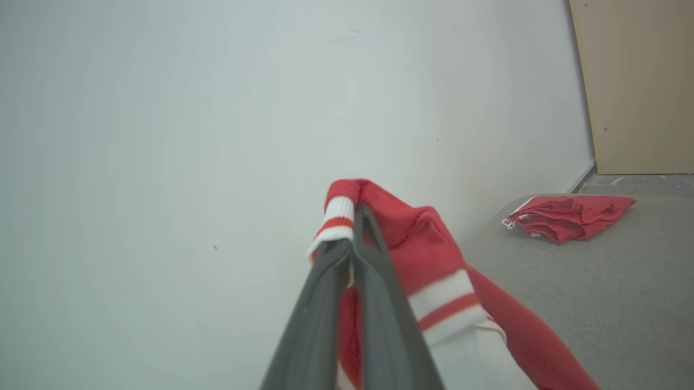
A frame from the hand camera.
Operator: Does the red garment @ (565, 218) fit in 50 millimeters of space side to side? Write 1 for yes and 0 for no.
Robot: 0
